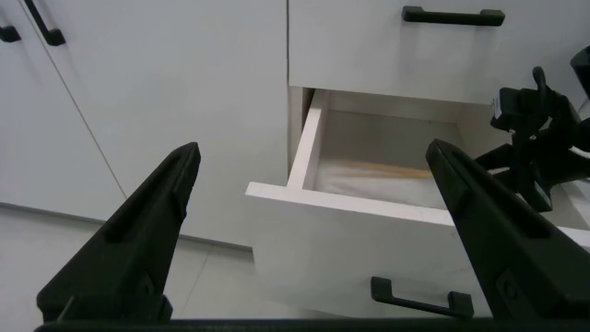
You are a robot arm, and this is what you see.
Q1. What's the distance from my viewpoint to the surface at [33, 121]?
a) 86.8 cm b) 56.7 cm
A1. b) 56.7 cm

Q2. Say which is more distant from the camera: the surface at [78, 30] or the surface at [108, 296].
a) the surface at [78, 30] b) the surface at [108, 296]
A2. a) the surface at [78, 30]

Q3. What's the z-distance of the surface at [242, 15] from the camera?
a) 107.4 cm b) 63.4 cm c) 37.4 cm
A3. c) 37.4 cm

